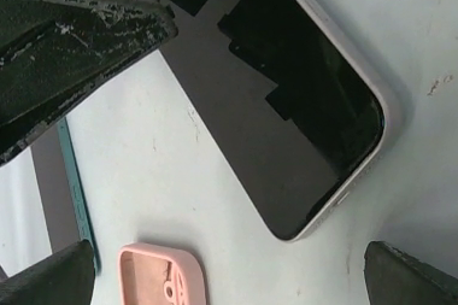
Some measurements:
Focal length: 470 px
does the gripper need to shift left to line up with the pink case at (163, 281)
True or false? true
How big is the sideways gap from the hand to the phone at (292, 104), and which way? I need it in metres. right 0.021 m
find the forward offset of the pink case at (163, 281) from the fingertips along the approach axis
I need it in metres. 0.046 m
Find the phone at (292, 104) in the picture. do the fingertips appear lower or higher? lower
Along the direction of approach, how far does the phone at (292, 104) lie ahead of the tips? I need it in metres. 0.046 m
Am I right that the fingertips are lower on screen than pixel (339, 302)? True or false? false
